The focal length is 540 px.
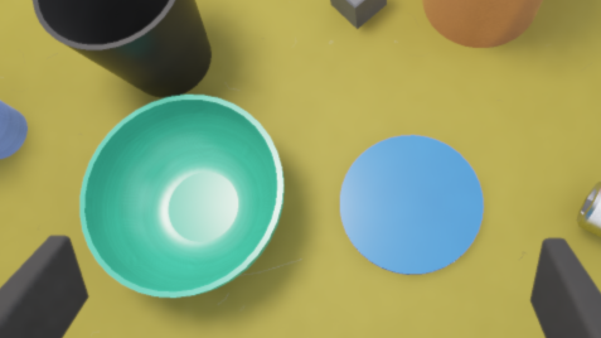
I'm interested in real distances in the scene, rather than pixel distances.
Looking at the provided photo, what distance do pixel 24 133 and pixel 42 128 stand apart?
0.038 ft

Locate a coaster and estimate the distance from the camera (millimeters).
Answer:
(411,204), 334 millimeters

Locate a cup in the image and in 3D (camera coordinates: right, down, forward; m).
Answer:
(120, 10), at (-0.121, -0.107, 0.377)

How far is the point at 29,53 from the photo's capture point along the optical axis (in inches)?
16.40

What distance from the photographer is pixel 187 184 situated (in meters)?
0.362

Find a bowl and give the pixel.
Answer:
(182, 196)

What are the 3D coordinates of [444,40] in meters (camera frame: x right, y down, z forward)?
(0.099, -0.088, 0.367)

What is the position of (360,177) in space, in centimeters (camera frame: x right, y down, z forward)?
(3.9, 0.5, 34.4)

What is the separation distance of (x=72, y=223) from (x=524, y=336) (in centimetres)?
29.6

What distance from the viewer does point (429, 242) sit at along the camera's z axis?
325 mm

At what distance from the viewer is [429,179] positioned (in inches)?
13.25

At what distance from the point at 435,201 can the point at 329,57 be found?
4.92 inches

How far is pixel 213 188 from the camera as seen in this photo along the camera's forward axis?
358 mm

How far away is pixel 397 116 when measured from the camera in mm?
356

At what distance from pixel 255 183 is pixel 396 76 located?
119 mm

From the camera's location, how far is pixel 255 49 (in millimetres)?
388

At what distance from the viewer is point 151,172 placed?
361mm
